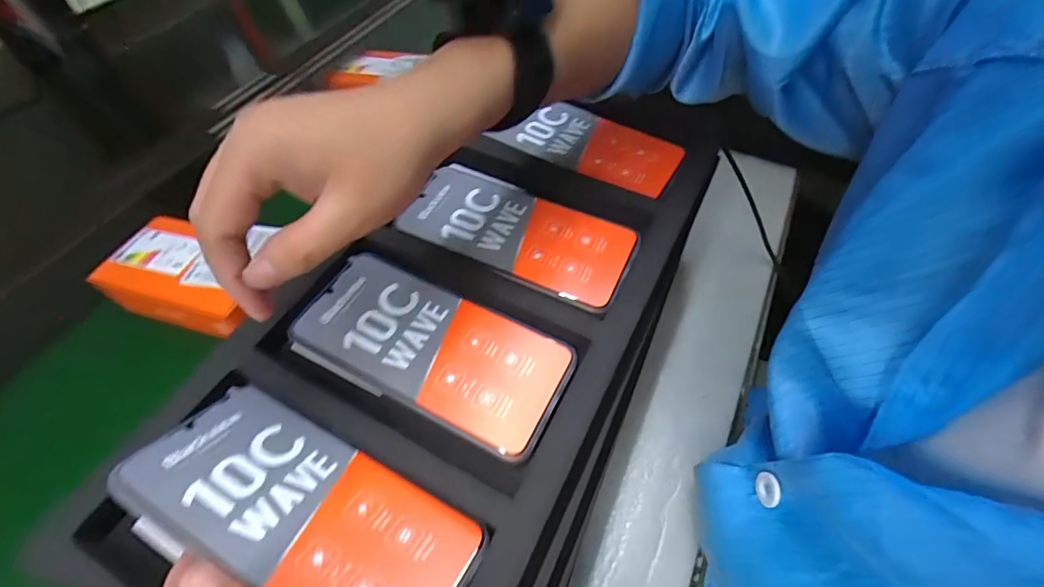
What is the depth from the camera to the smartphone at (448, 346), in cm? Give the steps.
Edges: (316, 300), (547, 415)
Actual size across the line of sight: about 16.3 cm
Apparent size = sqrt((547 - 316)^2 + (415 - 300)^2) = 258 px
Focal length: about 470 px
Depth = focal length * actual size / apparent size = 470 * 16.3 / 258 = 29.7 cm
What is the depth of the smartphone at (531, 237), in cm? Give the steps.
Edges: (424, 189), (623, 273)
Actual size across the line of sight: about 16.1 cm
Apparent size = sqrt((623 - 424)^2 + (273 - 189)^2) = 216 px
Depth = focal length * actual size / apparent size = 470 * 16.1 / 216 = 35.0 cm
